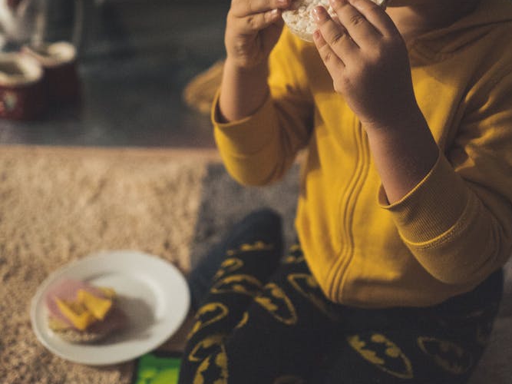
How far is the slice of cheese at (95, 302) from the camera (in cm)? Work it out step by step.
Opposite edges: (77, 297), (113, 297)
True span ~ 5.8 cm
Span in the image = 113 - 77 = 36 px
Focal length ~ 680 px
Depth = focal length * true span / span in the image = 680 * 5.8 / 36 = 109.6 cm
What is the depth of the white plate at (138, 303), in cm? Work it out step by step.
Opposite edges: (29, 308), (189, 308)
True span ~ 26.9 cm
Span in the image = 189 - 29 = 160 px
Depth = focal length * true span / span in the image = 680 * 26.9 / 160 = 114.3 cm
